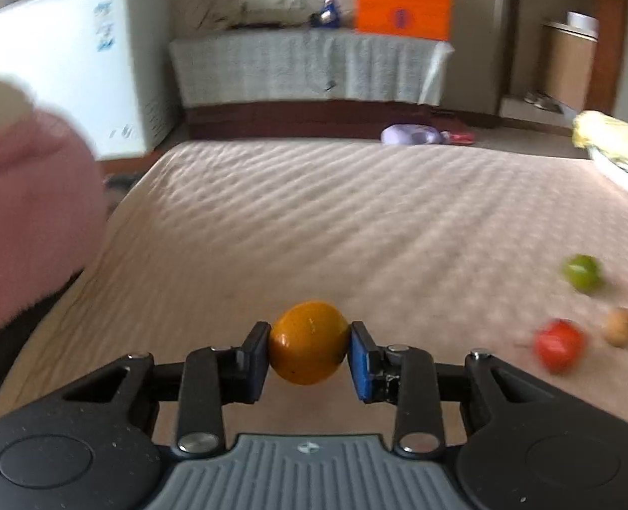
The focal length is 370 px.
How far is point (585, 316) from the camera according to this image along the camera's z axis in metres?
0.210

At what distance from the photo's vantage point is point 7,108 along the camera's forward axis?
15.2 centimetres

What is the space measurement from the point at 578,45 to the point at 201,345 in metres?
3.477

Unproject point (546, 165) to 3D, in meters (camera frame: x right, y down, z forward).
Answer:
(0.292, -0.109, 0.395)

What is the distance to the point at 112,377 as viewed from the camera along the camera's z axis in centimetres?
8.4

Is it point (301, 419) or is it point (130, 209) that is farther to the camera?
point (130, 209)

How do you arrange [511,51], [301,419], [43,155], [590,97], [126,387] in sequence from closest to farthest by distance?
[126,387] → [301,419] → [43,155] → [511,51] → [590,97]

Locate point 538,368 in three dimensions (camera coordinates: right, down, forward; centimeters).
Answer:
(12.9, 6.6, 18.1)

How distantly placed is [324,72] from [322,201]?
4.663 feet

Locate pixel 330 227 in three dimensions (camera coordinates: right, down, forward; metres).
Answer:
(0.012, -0.021, 0.281)

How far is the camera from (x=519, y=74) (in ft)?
9.374

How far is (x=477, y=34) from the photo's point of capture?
66.21 inches

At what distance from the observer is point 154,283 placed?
0.226 m

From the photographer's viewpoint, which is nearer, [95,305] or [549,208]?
[95,305]

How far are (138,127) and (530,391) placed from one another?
1.694 meters

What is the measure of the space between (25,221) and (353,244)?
0.717 ft

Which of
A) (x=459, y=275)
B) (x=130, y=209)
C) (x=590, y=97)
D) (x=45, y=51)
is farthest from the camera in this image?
(x=590, y=97)

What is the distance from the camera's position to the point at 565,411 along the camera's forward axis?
62 mm

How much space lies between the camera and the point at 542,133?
206.8 centimetres

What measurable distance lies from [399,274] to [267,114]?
1570 mm

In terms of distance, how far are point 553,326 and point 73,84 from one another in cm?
178.9

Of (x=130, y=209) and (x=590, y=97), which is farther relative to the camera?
(x=590, y=97)

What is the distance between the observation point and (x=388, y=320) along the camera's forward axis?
21.2cm
